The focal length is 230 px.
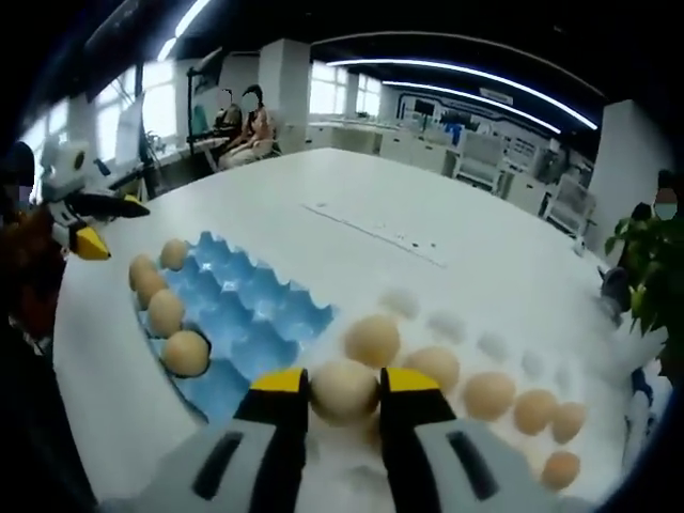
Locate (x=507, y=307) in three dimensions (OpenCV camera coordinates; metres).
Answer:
(0.223, 0.059, 0.246)

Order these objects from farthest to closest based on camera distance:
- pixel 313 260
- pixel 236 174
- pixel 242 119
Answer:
pixel 242 119 > pixel 236 174 > pixel 313 260

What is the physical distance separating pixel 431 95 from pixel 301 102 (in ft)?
13.757

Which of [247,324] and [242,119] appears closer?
[247,324]

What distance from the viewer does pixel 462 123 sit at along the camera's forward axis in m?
3.826

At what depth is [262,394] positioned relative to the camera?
7.2cm

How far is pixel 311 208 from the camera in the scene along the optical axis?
42.4 centimetres

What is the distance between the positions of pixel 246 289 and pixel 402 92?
778.2 cm

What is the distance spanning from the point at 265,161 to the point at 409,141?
1.985 metres

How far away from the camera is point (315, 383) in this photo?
10.1 cm

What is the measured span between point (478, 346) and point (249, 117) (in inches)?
99.65

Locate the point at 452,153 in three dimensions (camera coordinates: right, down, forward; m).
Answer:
(1.165, -1.205, 2.017)

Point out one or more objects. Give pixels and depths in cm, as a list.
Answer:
- blue egg tray [251, 315]: 18.2 cm
- white tray [515, 361]: 15.4 cm

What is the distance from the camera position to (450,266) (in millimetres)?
310

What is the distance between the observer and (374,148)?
3.485m

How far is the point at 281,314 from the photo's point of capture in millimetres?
196

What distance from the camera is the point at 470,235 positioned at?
40.0 cm

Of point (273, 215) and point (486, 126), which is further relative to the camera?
point (486, 126)
